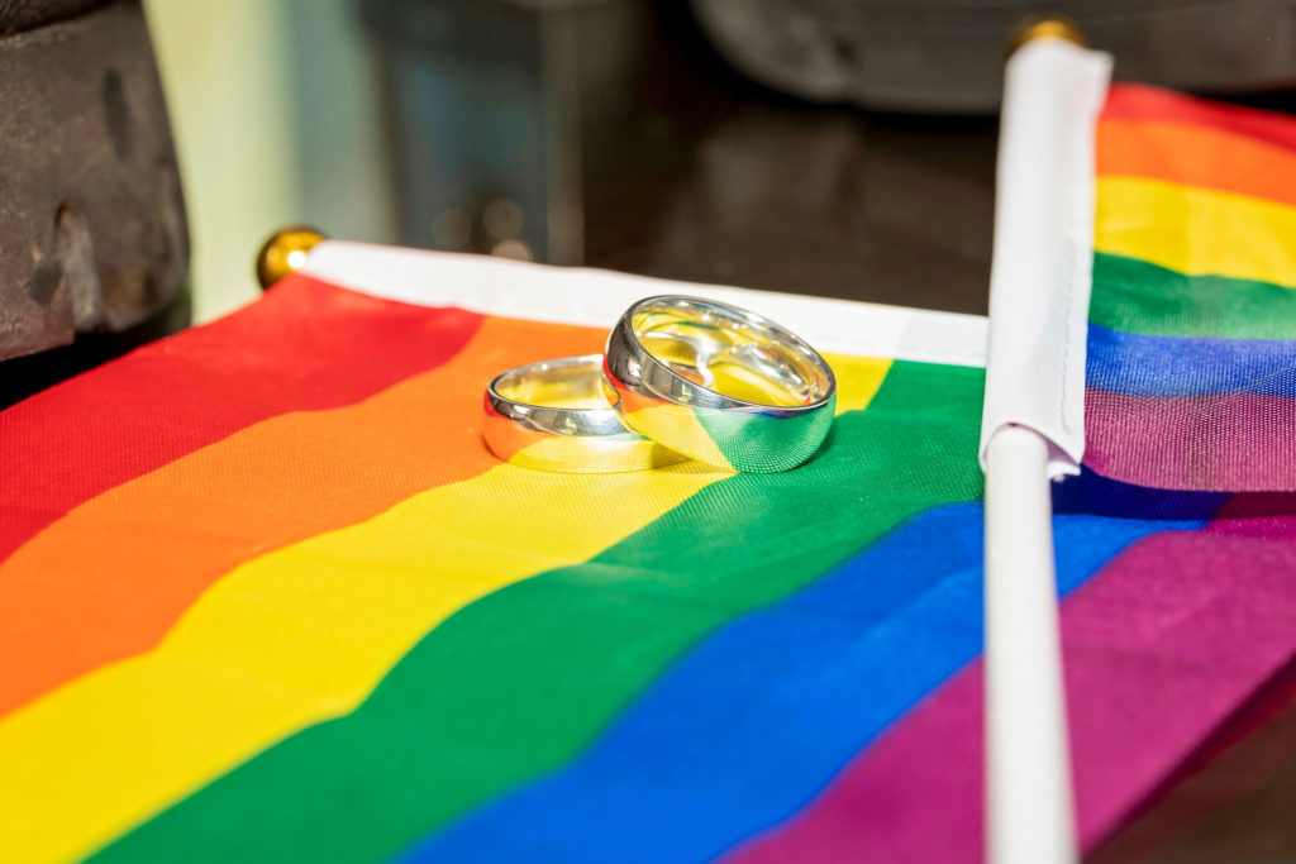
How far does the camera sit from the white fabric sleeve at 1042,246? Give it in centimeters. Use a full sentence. Measured from the camera, the white fabric sleeve at 1042,246 is 18.0 centimeters away.
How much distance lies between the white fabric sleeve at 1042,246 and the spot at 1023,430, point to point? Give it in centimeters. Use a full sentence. The straight-line distance between the white fabric sleeve at 1042,246 and the spot at 1023,430 is 3.7 centimeters.
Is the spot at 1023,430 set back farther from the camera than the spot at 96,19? no
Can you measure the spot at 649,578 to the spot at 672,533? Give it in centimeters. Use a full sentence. Measured point to point, the spot at 649,578 and the spot at 672,533 are 0.7 centimeters apart.
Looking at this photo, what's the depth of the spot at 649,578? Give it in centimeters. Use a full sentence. Measured from the camera, the spot at 649,578 is 14.7 centimeters away.
